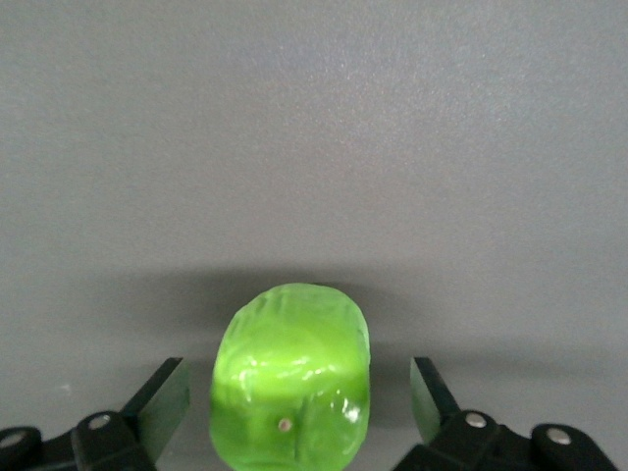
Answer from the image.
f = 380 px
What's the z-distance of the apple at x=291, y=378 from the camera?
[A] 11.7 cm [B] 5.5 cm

[A]

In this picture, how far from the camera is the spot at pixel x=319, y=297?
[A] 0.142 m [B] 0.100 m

[A]

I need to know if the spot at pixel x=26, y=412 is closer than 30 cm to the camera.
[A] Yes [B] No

[A]

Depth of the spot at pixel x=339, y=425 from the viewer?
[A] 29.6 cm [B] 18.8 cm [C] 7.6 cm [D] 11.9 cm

[D]

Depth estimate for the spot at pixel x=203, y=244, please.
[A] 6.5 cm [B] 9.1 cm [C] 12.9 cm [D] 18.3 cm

[D]

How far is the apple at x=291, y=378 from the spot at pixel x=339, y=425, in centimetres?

2.2 cm

